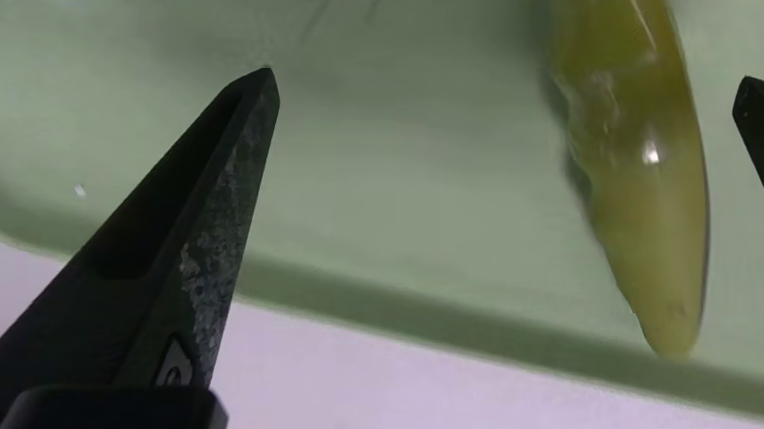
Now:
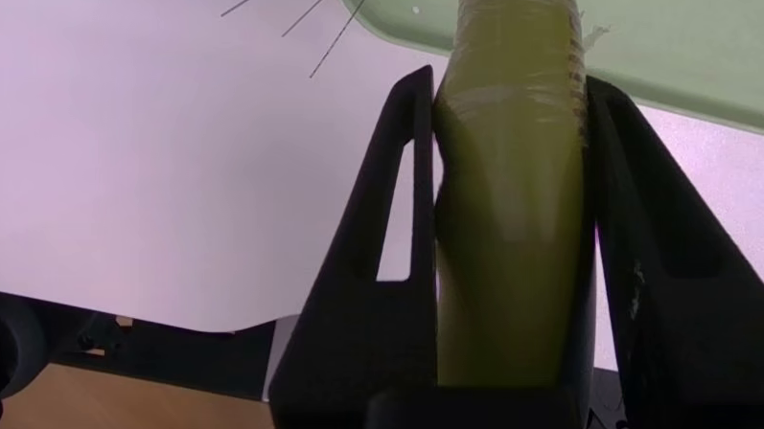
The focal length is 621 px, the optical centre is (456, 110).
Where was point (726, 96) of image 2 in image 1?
[569, 323]
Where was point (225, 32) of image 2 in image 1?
out of view
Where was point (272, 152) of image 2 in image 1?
out of view
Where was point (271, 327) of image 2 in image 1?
out of view
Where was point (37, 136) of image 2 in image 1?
out of view
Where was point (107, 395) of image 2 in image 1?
out of view
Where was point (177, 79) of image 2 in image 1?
out of view
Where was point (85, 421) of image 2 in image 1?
out of view
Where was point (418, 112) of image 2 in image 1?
on the gripper
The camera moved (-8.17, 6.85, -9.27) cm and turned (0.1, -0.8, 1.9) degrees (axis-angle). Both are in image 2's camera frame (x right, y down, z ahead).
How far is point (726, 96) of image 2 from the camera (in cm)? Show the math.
In image 1: (569, 323)
Lens distortion: small
With the camera's turn undone = (569, 323) rotated by (-0.1, 0.8, -1.9) degrees = (585, 321)
Parallax in y = 321 − 96 = 225 px
Pixels from centre = 321 − 110 = 211 px
Depth = (focal length × move down − pixels from centre × move ahead) / parallax = (621 × 6.85 − 211 × (-9.27)) / 225 = (4253.85 − (-1955.97)) / 225 = 6209.82 / 225 = 27.6 cm
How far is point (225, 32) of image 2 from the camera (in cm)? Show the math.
In image 1: out of view, so can't triangulate
Estimated depth ≈ 26.4 cm
